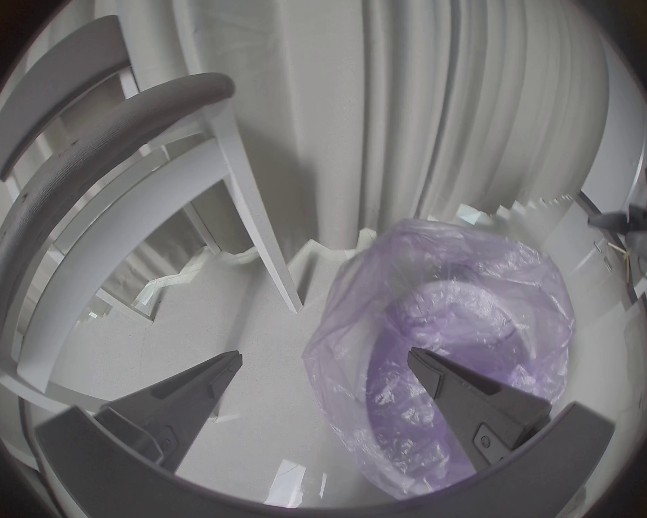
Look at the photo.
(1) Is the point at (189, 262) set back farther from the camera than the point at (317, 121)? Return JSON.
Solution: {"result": true}
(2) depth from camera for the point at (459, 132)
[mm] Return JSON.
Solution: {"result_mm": 364}
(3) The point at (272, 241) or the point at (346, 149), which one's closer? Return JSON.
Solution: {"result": "point at (272, 241)"}
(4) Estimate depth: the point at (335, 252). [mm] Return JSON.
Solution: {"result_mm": 557}
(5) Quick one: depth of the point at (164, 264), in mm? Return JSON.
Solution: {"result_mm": 466}
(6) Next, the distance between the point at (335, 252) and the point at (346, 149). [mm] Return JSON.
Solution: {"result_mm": 309}
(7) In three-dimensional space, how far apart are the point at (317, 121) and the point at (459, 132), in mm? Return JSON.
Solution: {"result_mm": 402}
